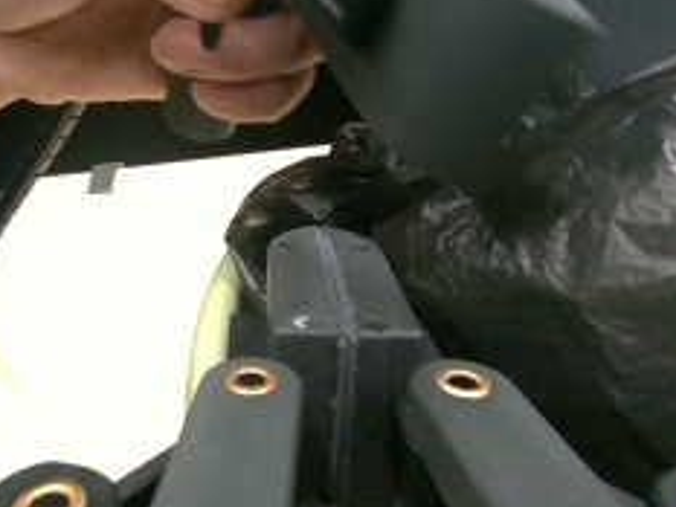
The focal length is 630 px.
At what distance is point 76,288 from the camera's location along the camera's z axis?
1.389 feet

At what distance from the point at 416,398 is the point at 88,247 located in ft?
1.422

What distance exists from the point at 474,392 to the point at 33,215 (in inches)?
19.20

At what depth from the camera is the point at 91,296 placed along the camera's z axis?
41.8 centimetres

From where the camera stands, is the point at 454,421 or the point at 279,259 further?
the point at 279,259

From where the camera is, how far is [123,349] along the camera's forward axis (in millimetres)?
386

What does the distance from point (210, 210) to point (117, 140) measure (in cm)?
77.0

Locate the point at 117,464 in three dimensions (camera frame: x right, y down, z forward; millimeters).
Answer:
(-117, 112, 324)

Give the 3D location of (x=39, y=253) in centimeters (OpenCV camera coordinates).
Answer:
(-22.3, 0.0, 44.6)

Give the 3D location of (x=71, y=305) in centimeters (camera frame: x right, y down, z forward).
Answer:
(-18.1, 3.6, 41.0)

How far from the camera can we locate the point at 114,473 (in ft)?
1.049

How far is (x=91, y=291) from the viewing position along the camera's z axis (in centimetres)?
42.2

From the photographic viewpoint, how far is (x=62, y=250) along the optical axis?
45.2 cm

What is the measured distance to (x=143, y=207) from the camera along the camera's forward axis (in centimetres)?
50.1

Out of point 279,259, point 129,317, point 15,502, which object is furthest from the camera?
point 129,317

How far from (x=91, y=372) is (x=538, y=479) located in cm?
35.8

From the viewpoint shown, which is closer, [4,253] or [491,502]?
[491,502]

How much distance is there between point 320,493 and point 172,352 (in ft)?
1.059

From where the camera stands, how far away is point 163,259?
455 millimetres

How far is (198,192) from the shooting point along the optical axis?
0.524 metres

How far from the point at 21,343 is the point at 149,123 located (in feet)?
2.839

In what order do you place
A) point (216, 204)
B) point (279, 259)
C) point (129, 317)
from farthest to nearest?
point (216, 204) → point (129, 317) → point (279, 259)

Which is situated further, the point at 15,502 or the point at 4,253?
the point at 4,253
